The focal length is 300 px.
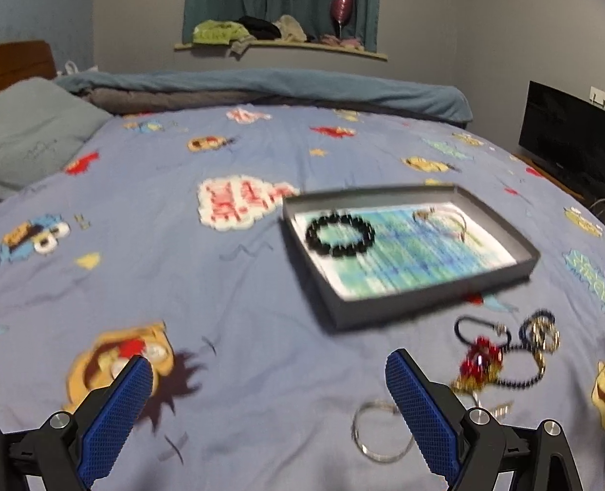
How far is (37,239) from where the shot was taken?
286 mm

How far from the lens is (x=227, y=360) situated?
0.202 m

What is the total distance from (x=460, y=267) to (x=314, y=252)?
0.574 ft

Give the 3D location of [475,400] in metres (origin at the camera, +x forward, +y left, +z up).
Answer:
(0.181, -0.138, -0.115)

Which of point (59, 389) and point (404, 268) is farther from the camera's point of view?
point (404, 268)

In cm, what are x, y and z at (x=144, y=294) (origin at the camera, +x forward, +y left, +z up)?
(24.7, 14.6, -4.4)

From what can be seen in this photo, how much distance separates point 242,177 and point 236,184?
34 millimetres

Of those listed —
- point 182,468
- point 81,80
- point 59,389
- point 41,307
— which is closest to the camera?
point 182,468

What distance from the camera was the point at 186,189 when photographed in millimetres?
426

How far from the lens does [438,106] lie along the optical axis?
113.7 centimetres

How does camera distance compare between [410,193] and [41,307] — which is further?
[410,193]

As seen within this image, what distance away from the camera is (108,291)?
0.796 ft

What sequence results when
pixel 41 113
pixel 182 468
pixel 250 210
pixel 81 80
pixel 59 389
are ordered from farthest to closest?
pixel 81 80 → pixel 41 113 → pixel 250 210 → pixel 59 389 → pixel 182 468

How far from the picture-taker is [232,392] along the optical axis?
0.179 metres

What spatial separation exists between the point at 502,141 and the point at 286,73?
5.065 ft

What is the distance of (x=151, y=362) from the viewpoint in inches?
7.28

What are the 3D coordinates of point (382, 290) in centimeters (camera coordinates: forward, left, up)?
(28.0, -7.8, -4.3)

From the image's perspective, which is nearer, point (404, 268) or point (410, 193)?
point (404, 268)

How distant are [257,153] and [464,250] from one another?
1.396 feet

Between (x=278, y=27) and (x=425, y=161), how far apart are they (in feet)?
6.898

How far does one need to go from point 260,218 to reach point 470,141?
962mm

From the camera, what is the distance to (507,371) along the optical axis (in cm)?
19.9

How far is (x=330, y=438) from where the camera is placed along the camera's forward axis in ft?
0.513
